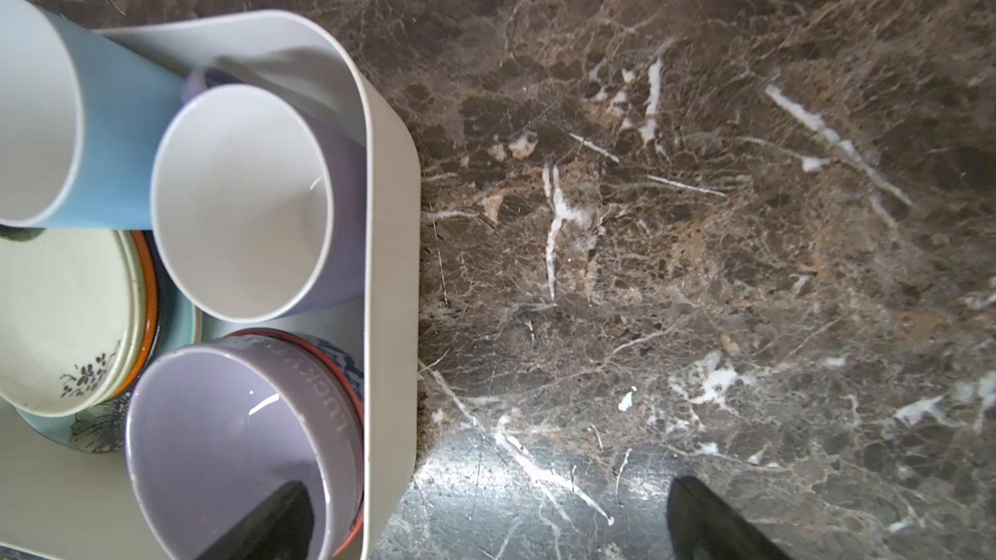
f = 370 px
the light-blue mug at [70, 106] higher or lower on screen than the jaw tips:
higher
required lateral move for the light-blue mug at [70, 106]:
left
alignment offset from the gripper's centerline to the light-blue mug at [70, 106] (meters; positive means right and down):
(-0.158, -0.082)
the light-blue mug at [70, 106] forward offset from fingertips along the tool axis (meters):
0.095
